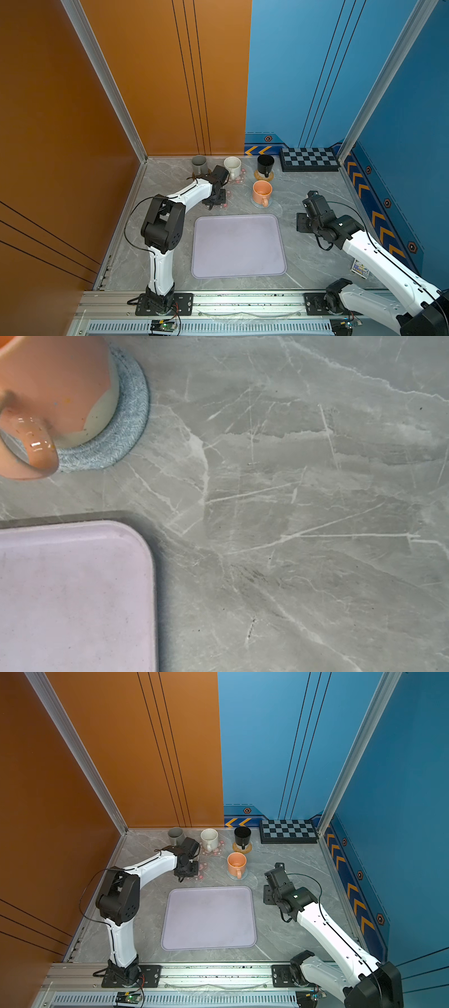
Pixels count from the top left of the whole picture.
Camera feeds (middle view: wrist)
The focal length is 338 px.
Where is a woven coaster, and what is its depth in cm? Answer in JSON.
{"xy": [127, 415], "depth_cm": 25.4}
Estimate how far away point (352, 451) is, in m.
0.253
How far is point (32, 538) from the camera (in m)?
0.240
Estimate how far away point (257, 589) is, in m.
0.238
